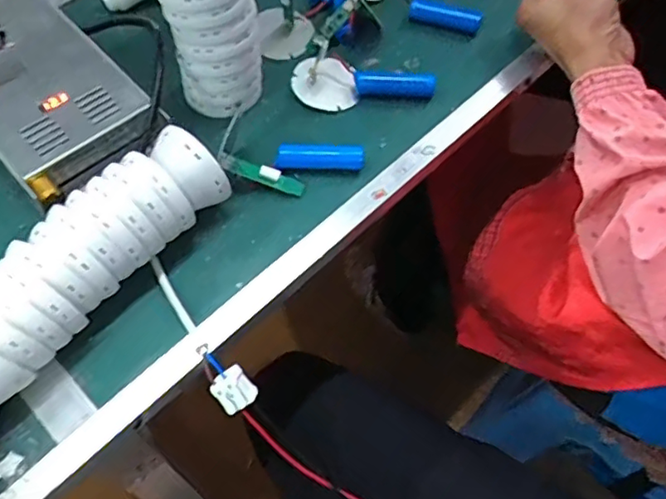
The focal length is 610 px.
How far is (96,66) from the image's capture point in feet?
1.523

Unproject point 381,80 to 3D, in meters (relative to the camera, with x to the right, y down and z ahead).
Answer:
(0.041, -0.144, 0.520)

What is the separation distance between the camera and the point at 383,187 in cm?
48.0

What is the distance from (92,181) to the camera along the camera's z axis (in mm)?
394

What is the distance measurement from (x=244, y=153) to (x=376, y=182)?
4.28 inches

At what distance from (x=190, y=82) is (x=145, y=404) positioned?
26.4 cm

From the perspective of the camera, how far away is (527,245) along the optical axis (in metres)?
0.657

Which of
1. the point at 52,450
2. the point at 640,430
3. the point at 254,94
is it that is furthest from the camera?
the point at 640,430

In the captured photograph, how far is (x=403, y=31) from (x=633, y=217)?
10.81 inches

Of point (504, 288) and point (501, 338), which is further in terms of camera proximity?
point (501, 338)

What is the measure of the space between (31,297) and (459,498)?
1.382ft

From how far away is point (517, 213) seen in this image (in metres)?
0.690

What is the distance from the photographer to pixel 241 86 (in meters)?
0.502

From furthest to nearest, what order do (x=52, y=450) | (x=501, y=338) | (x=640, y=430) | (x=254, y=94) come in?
(x=501, y=338)
(x=640, y=430)
(x=254, y=94)
(x=52, y=450)

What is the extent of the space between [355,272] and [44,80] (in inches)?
32.26

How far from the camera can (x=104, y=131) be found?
0.441 metres

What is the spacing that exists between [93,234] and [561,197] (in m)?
0.480

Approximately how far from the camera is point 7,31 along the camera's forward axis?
484 mm

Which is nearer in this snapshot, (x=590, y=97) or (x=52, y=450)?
(x=52, y=450)

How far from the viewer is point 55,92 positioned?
45.3 centimetres

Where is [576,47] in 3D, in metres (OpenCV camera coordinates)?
(0.196, -0.163, 0.500)

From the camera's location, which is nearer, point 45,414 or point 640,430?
point 45,414

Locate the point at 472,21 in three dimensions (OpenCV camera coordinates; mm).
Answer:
(127, -208, 561)
